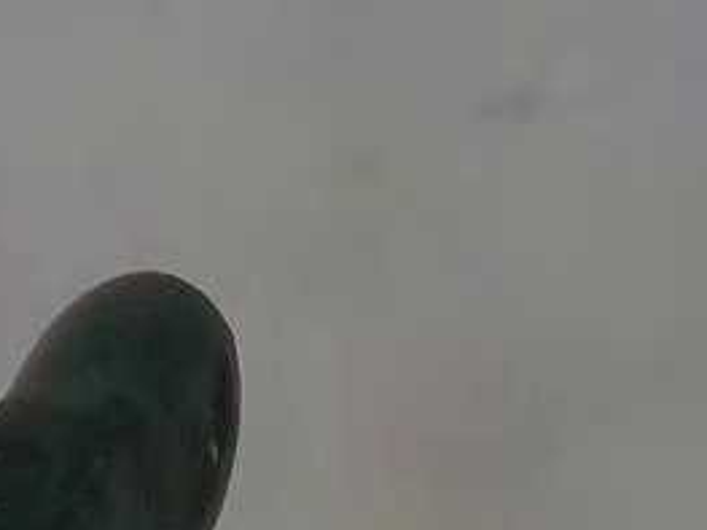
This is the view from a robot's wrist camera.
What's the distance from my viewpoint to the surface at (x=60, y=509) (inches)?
I'd estimate 2.8 inches.
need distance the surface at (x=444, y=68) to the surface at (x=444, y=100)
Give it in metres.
Roughly 0.015 metres in a straight line.
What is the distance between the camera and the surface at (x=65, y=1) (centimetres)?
Close to 47.6 centimetres.
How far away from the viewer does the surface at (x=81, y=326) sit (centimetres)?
9.4 centimetres, roughly.
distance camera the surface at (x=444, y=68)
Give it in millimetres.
Estimated at 488 millimetres.
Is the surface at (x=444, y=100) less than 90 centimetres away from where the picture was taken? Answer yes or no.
yes
